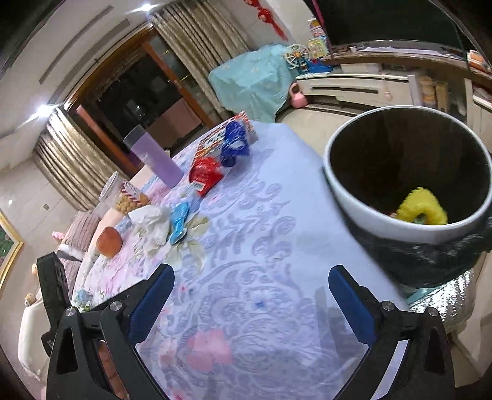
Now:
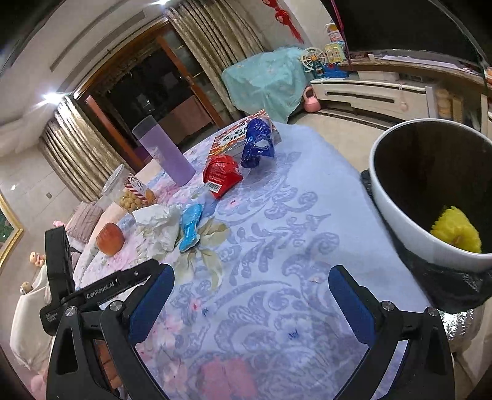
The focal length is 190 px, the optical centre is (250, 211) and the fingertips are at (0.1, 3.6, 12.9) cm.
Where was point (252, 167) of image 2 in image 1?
[231, 166]
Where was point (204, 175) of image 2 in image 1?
[189, 176]
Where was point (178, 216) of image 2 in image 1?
[168, 214]
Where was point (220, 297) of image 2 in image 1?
[202, 278]
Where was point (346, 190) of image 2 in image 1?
[306, 179]
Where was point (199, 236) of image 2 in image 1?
[186, 230]
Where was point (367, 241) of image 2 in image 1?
[321, 221]
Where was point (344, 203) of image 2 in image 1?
[303, 190]
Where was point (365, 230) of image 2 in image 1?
[319, 212]
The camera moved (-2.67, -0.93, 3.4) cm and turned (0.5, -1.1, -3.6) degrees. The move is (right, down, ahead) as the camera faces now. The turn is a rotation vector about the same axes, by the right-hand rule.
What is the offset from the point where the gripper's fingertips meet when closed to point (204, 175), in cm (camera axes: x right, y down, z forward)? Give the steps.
Same point in image 1: (189, 176)
Lens distortion: small
Without the rotation = (189, 176) rotated by (-0.5, 1.1, 3.6) degrees = (195, 174)
Parallax in x = 195 - 204 = -9 px, too small to triangulate
Estimated depth ≈ 32.6 cm
Right of the camera ≈ -8.2 cm
Down from the camera ≈ -6.3 cm
From the fingertips = (right, down, depth) - fingertips = (-8.2, -6.3, 32.6) - (0.1, 3.6, 12.9) = (-8.3, -9.9, 19.7) cm
If I closed now, would that point be between the fingertips? no
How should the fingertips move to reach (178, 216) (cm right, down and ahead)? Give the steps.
Same point in image 1: (168, 214)
Lens distortion: small
Without the rotation = (168, 214) rotated by (-0.5, 1.1, 3.6) degrees = (172, 211)
Parallax in x = 172 - 178 = -6 px, too small to triangulate
Estimated depth ≈ 29.1 cm
Right of the camera ≈ -11.6 cm
Down from the camera ≈ 0.9 cm
From the fingertips = (right, down, depth) - fingertips = (-11.6, 0.9, 29.1) - (0.1, 3.6, 12.9) = (-11.7, -2.7, 16.2) cm
If I closed now, would that point be between the fingertips? no
